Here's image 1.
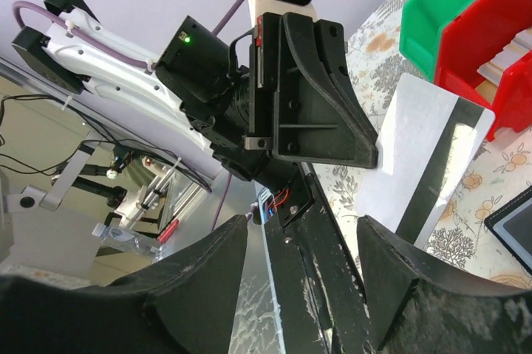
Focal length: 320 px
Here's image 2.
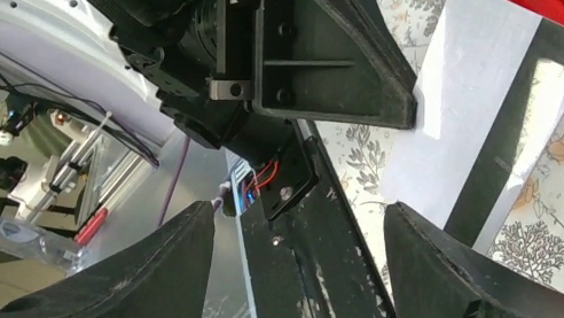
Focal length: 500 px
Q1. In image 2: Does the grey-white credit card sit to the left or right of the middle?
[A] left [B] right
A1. [B]

